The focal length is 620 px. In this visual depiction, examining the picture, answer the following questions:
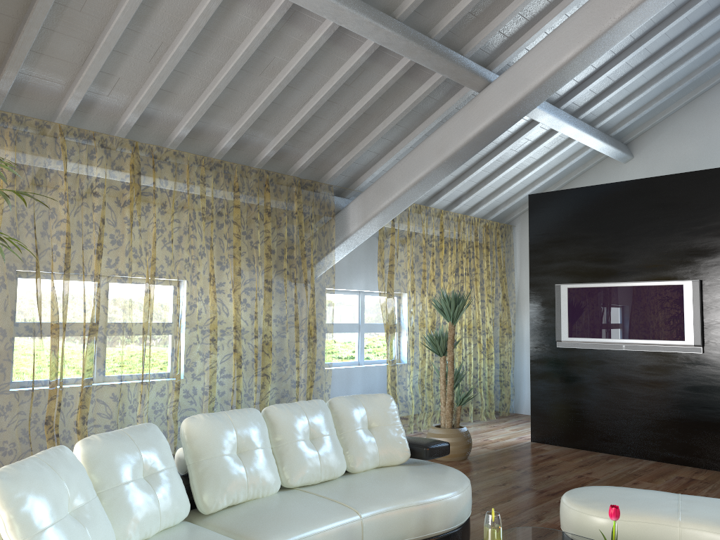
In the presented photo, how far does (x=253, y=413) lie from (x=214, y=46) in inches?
101

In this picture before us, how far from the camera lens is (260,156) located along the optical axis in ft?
18.1

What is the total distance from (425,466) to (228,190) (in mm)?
7198

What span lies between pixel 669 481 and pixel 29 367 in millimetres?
8145

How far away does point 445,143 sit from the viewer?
5498mm

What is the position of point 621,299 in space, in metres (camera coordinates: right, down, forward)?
(2.47, 0.28, 5.88)

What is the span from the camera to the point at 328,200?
11391 mm

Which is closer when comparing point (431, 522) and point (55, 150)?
point (431, 522)

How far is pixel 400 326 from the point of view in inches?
510

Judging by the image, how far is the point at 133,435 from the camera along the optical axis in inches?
103

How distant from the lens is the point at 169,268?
9.59 metres

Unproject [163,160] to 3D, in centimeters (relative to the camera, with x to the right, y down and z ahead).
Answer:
(-315, -175, 998)

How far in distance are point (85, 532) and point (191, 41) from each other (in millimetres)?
3135

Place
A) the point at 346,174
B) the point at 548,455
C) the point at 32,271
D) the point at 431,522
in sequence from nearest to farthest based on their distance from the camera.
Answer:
the point at 431,522
the point at 548,455
the point at 346,174
the point at 32,271

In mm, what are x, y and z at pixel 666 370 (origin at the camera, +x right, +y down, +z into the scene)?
(2764, 902, 5616)

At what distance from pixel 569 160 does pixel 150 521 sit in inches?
260

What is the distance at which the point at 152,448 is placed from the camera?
263 centimetres

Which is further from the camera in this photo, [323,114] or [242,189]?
[242,189]

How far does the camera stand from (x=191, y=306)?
985 cm

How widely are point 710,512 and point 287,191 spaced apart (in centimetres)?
887

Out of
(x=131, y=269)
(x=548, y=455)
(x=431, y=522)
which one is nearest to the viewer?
(x=431, y=522)

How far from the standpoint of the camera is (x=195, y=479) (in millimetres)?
2763

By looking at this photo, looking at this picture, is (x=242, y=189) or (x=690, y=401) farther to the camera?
(x=242, y=189)
